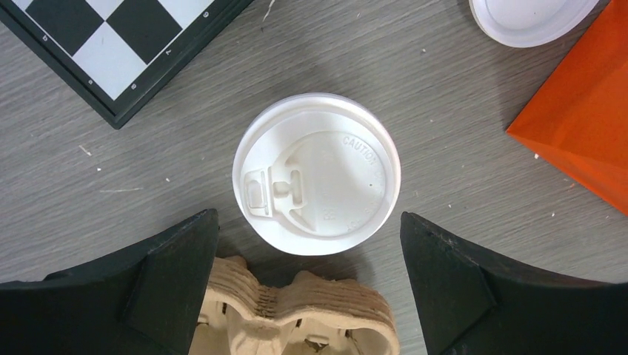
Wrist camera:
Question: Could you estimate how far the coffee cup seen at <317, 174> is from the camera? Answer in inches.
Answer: ~6.3 inches

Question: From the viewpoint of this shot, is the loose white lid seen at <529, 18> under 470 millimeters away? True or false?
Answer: True

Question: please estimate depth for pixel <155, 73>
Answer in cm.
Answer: ~21.6 centimeters

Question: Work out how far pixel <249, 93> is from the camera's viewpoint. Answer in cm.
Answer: ~24.2 centimeters

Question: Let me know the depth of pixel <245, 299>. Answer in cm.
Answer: ~22.5 centimeters

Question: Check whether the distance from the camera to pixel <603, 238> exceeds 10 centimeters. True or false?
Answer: True

